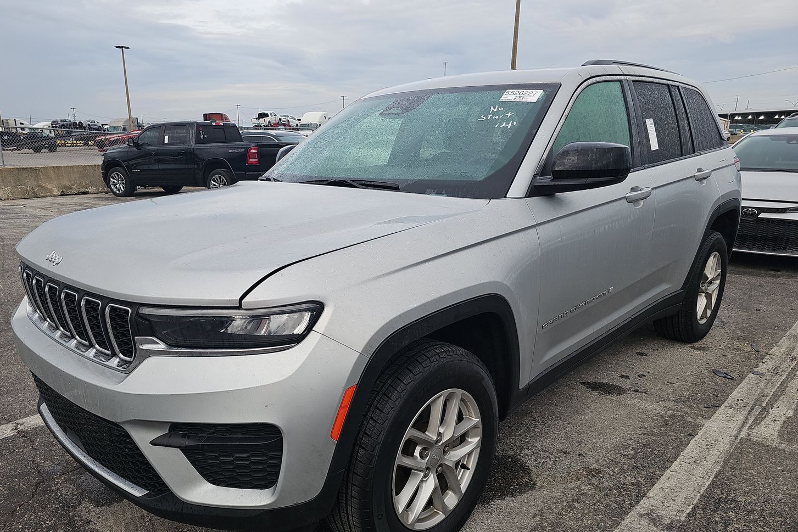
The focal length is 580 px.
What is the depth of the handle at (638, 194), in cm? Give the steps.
Edge pixels: (625, 197), (651, 190)
Real size ~ 13.1 cm
Size in pixels = sqrt((651 - 625)**2 + (197 - 190)**2) = 27 px
Distance from the camera = focal length * real size / size in pixels = 580 * 13.1 / 27 = 281.4 cm
